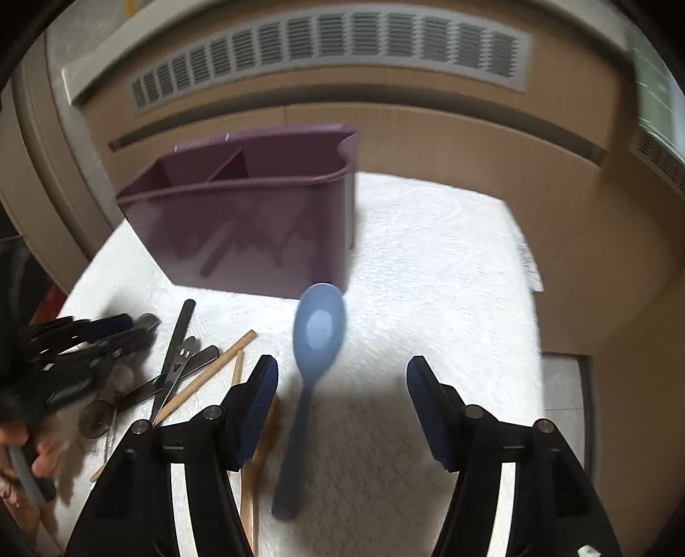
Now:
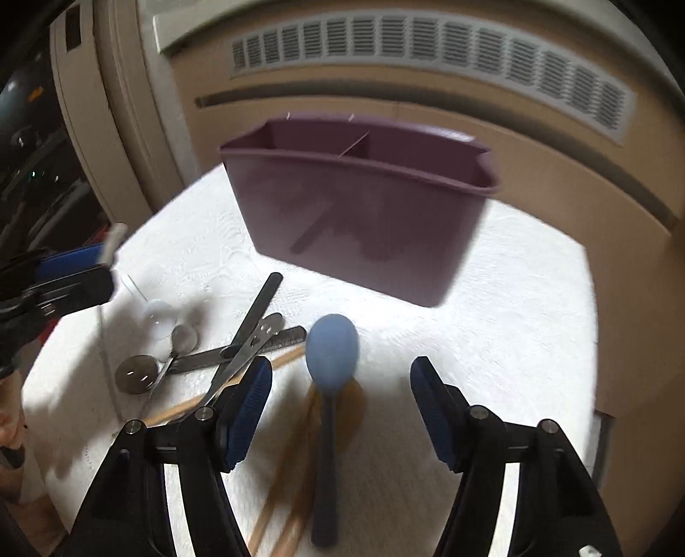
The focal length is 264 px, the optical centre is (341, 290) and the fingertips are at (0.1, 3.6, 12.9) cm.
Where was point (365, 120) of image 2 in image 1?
[239, 136]
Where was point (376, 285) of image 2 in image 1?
[276, 290]
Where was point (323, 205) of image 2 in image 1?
[216, 227]
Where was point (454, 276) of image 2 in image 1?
[347, 264]
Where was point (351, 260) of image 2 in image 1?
[254, 271]
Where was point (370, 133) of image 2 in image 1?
[243, 148]
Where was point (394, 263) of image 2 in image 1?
[289, 266]
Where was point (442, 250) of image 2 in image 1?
[323, 244]
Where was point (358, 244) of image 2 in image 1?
[259, 255]
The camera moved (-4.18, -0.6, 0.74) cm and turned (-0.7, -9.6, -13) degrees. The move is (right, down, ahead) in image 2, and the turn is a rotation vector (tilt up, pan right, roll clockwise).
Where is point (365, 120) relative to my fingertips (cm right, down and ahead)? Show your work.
Match in image 1: (239, 136)
Lens distortion: too large to triangulate
Depth by eye ≈ 17.4 cm
Right of the camera ≈ 1.9 cm
Down from the camera ≈ -13.2 cm
From the fingertips = (right, down, depth) − fingertips = (1.9, -13.2, 17.4) − (0.1, 3.6, 12.9) = (1.8, -16.8, 4.5) cm
Between the fingers? no
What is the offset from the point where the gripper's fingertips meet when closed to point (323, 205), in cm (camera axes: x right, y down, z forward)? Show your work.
Match in image 1: (216, 227)
Lens distortion: too large to triangulate
Depth by eye ≈ 15.5 cm
Right of the camera ≈ -1.1 cm
Down from the camera ≈ -5.2 cm
From the fingertips = (right, down, depth) − fingertips = (-1.1, -5.2, 15.5) − (0.1, 3.6, 12.9) = (-1.2, -8.8, 2.6) cm
Between the fingers? no
